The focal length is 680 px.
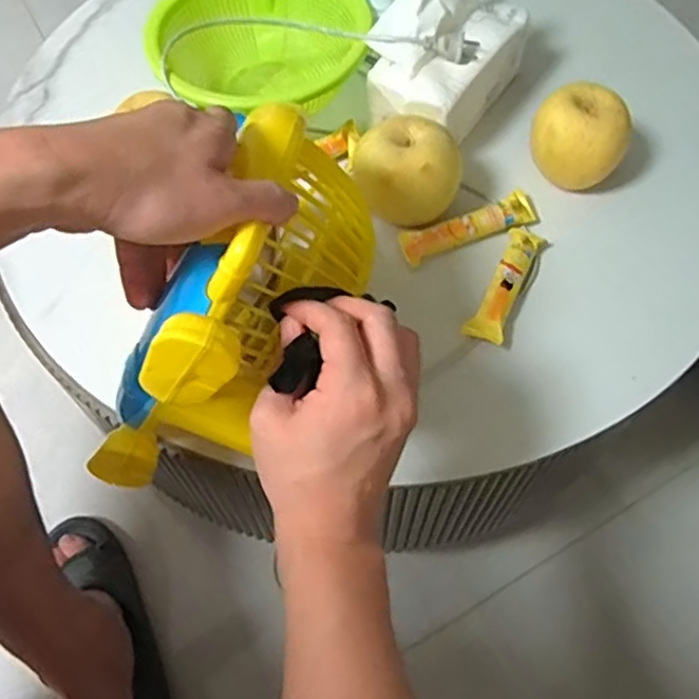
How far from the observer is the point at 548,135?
2.075 ft

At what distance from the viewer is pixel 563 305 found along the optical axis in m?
0.622

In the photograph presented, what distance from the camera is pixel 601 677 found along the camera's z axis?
29.80 inches

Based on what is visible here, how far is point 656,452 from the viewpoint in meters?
0.901

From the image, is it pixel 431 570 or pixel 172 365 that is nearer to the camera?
pixel 172 365

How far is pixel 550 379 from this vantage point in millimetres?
583

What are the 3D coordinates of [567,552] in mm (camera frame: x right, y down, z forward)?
(263, 245, 827)

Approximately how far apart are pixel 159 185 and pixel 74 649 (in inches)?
19.49

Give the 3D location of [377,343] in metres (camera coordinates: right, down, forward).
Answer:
(0.016, -0.003, 0.383)

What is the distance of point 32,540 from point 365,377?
39.3 centimetres

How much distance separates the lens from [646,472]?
89.1 cm

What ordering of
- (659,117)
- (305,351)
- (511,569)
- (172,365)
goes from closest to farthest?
(172,365)
(305,351)
(659,117)
(511,569)

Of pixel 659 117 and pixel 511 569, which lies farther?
pixel 511 569

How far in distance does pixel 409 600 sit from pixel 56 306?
0.515 meters

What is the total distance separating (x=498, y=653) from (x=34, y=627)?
0.492 metres

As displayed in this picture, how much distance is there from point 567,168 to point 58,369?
49.6cm

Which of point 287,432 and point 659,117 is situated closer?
point 287,432

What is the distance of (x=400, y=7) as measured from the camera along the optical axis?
0.649 metres

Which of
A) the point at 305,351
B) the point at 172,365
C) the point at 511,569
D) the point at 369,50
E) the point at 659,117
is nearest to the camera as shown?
the point at 172,365

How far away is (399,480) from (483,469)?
6.6cm

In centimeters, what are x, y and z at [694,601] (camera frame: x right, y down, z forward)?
(40.7, 29.7, 80.8)

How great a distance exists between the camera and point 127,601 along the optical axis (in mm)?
767

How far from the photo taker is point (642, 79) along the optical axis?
0.756 metres
